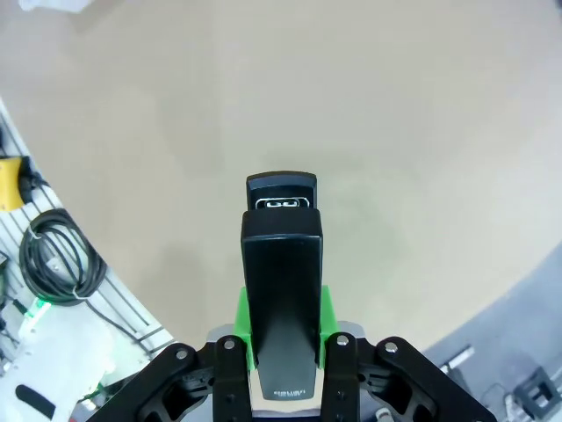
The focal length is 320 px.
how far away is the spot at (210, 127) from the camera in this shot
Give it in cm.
Its depth is about 25 centimetres.
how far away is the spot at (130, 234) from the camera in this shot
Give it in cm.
Its depth is about 27 centimetres.
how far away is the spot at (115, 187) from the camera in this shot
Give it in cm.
Its depth is about 26 centimetres.
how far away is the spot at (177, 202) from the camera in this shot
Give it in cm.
Its depth is about 27 centimetres.
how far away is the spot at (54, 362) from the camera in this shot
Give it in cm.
Its depth is about 32 centimetres.
